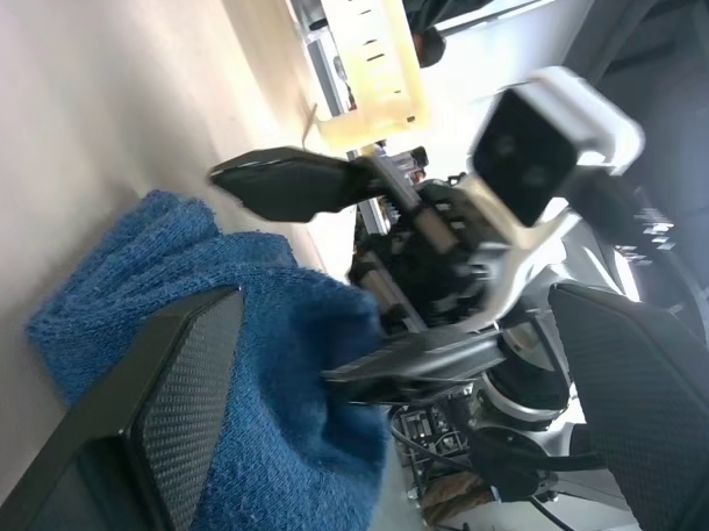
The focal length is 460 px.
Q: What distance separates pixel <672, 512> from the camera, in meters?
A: 0.063
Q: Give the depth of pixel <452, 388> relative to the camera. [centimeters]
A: 14.3
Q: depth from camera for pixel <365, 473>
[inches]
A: 5.1
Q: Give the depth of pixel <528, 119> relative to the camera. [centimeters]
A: 14.9
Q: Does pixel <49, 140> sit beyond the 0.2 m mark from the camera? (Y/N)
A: N
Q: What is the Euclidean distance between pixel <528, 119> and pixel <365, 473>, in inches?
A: 4.8
